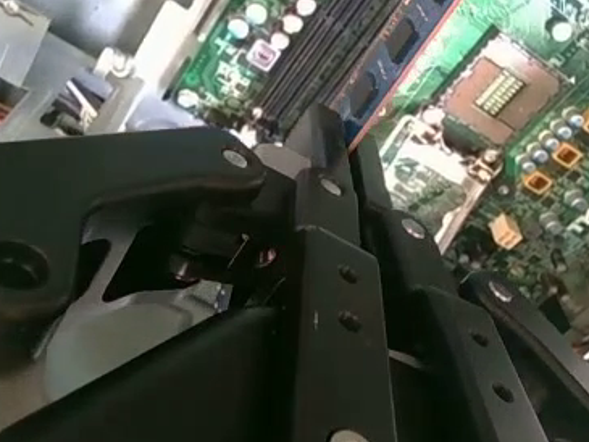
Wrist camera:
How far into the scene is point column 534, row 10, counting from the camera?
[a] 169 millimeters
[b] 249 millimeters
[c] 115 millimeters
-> [b] 249 millimeters
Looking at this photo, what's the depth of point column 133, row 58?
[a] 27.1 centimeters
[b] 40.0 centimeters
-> [a] 27.1 centimeters
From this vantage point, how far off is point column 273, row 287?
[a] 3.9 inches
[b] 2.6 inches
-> [a] 3.9 inches
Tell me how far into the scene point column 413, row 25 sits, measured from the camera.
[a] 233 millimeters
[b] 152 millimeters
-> [b] 152 millimeters
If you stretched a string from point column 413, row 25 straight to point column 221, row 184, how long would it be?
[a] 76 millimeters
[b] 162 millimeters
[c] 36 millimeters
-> [a] 76 millimeters
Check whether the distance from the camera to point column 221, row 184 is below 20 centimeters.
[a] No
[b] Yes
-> [b] Yes
